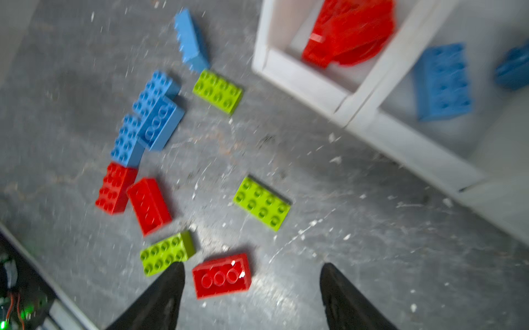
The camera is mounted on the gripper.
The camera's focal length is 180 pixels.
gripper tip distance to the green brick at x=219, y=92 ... 207 millimeters.
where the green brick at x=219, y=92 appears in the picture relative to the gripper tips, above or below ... Above.
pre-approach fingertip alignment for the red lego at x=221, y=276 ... 35 millimeters to the left / 117 millimeters down.
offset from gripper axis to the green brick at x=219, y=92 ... 42 millimeters to the left / 59 millimeters up.
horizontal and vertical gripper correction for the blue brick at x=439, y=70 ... 178 millimeters to the right / 84 millimeters up.
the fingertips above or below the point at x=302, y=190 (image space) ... Below.
